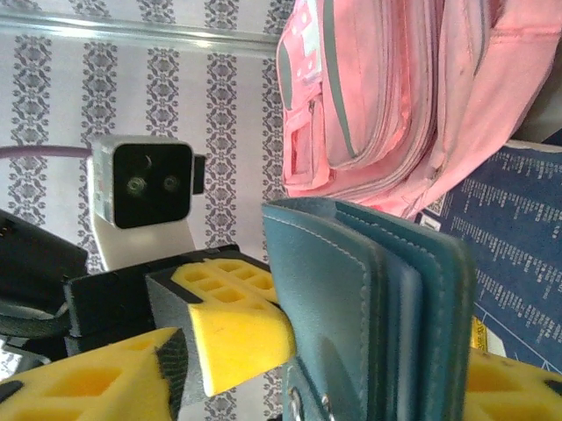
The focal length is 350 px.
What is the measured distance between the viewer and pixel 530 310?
0.212 metres

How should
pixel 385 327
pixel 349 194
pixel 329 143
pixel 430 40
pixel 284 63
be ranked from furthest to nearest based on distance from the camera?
pixel 284 63 > pixel 329 143 > pixel 349 194 > pixel 430 40 > pixel 385 327

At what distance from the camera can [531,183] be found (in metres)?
0.215

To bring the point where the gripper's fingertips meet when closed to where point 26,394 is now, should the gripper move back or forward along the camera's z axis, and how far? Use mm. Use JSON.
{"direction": "back", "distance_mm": 33}

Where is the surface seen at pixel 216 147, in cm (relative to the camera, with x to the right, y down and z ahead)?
(-15.2, -15.6, 81.2)

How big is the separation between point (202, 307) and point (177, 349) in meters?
0.031

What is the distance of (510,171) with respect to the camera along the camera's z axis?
23.2cm

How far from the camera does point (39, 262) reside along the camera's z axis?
198 millimetres

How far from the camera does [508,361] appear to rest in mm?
70

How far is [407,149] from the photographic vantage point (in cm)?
26.1

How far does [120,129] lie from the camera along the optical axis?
2.529 feet

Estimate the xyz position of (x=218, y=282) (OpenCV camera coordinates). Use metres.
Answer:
(-0.027, 0.029, 0.146)

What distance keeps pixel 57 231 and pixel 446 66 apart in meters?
0.791

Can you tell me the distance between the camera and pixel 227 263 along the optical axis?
0.168m

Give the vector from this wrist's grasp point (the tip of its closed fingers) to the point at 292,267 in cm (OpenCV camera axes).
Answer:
(0.3, -1.9, 1.3)

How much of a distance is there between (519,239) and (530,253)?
1.2 cm

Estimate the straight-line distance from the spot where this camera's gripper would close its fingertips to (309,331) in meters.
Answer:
0.014

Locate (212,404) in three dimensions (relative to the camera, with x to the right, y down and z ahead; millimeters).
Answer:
(-155, 427, 767)

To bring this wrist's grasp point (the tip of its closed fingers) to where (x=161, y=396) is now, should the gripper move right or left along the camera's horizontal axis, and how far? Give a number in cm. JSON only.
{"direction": "left", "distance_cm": 2.9}

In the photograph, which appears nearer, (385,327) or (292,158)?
(385,327)

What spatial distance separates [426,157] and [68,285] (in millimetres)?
242

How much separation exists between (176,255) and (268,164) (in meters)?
0.660

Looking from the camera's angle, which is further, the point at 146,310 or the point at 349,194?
the point at 349,194

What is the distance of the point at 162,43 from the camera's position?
793mm

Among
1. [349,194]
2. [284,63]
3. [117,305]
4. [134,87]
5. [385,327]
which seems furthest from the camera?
[134,87]

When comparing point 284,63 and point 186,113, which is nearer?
point 284,63

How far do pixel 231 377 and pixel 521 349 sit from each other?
199mm
